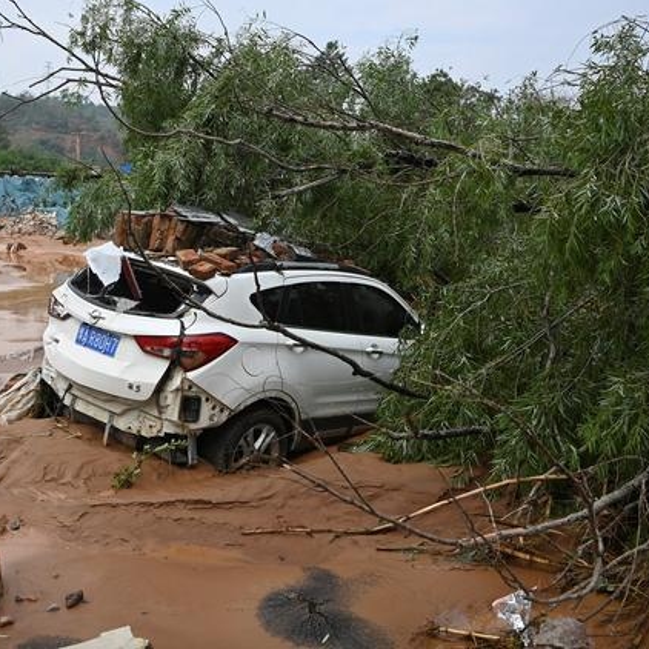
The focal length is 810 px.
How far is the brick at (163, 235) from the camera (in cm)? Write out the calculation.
Endpoints: (165, 212), (160, 252)
Real size ≈ 34.8 cm
Size in the image = √((165 - 160)² + (252 - 212)²) = 40 px
Depth = focal length · real size / size in the image = 810 · 34.8 / 40 = 704.7 cm
